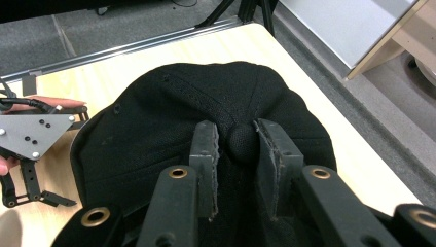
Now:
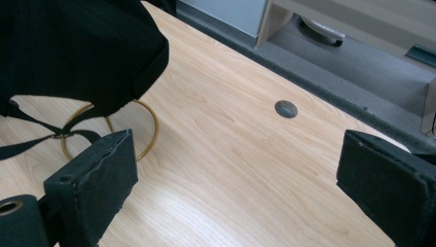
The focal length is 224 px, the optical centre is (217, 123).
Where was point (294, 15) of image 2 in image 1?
[405, 52]
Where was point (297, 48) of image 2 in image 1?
[395, 94]
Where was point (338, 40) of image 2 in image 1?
out of view
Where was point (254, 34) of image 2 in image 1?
[351, 64]
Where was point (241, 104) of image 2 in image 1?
hidden
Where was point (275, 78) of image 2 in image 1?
[399, 189]
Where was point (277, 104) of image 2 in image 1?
hidden
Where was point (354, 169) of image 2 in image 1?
on the gripper
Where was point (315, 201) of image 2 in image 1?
out of view
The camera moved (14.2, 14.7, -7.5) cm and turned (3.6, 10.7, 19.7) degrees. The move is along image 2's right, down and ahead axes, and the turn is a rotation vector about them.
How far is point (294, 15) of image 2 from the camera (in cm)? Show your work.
In image 1: (405, 52)
Lens distortion: small
Without the rotation = (405, 52) rotated by (-3.6, -10.7, -19.7) degrees = (314, 29)
Shift in x = 314 - 294 = 20 px
Pixels from centre = 314 - 217 = 97 px
Depth = (focal length × move right - pixels from centre × move ahead) / shift = (224 × 14.2 - 97 × (-7.5)) / 20 = (3180.8 - (-727.5)) / 20 = 3908.3 / 20 = 195.4 cm
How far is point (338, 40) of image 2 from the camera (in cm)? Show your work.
In image 1: out of view, so can't triangulate
Estimated depth ≈ 175.8 cm
